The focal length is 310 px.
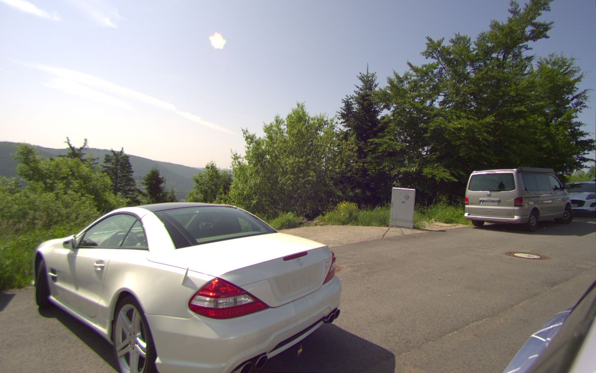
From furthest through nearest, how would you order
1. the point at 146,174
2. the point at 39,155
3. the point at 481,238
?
1. the point at 146,174
2. the point at 39,155
3. the point at 481,238

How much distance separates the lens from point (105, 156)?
5326cm

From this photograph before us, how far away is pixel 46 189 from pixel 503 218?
1722 cm

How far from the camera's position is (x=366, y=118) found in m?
18.3

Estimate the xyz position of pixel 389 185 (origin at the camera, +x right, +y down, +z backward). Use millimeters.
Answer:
(5429, 115, -17591)

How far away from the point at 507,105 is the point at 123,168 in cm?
5739

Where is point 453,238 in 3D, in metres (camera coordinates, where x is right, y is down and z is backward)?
(4.41, 1.48, -8.49)

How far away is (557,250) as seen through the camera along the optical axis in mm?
6891

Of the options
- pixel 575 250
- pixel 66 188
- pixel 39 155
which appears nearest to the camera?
pixel 575 250

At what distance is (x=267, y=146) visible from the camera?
16.0m

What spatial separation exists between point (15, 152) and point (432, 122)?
1779 cm

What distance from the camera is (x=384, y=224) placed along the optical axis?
11.0 meters

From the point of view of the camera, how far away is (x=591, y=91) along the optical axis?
18.8 meters

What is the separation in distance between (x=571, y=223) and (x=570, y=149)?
13.2 m

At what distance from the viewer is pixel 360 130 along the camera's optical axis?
17479mm

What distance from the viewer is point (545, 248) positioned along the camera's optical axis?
7060 mm

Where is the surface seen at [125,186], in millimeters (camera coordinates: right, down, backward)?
(-29627, 646, -54214)

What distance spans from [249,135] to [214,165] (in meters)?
13.8

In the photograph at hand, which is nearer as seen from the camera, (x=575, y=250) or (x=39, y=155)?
(x=575, y=250)

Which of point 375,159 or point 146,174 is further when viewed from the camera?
point 146,174

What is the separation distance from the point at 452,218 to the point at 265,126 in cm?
960

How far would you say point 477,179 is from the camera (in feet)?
34.4

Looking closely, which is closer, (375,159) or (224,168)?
(375,159)
